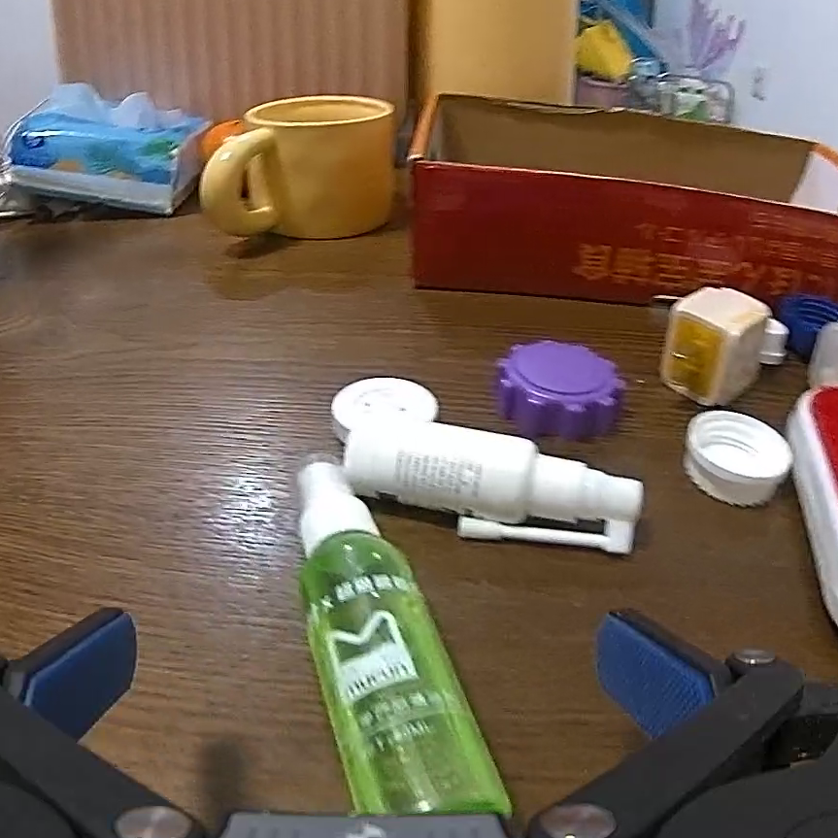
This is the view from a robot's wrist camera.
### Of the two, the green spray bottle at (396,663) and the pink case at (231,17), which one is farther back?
the pink case

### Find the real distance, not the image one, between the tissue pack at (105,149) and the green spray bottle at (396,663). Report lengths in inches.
~17.2 inches

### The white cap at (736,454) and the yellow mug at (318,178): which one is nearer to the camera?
the white cap

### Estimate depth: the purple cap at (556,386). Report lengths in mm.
~274 millimeters

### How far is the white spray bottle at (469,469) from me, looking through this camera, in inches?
~8.9 inches

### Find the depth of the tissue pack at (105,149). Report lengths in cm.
~45.8 centimeters

